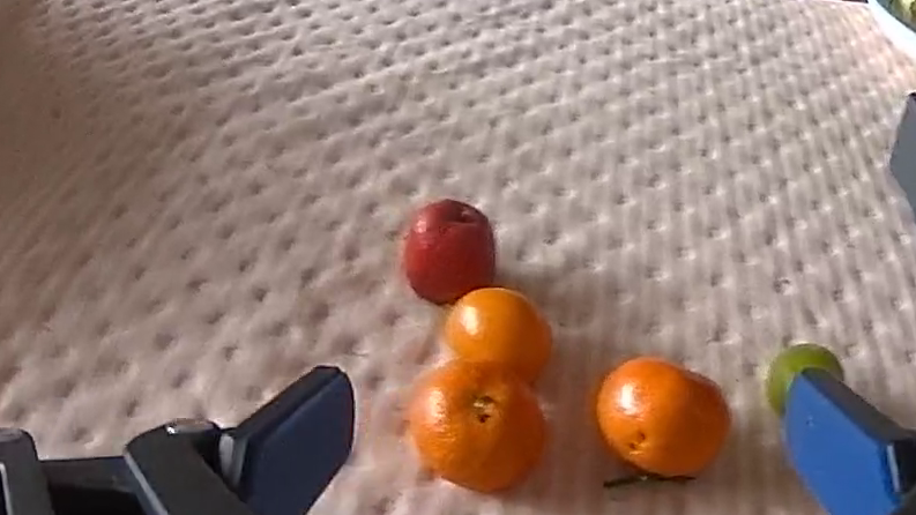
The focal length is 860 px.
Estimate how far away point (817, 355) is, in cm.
26.8
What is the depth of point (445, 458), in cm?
22.8
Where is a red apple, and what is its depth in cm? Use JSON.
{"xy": [448, 249], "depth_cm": 29.1}
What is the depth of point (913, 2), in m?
0.543
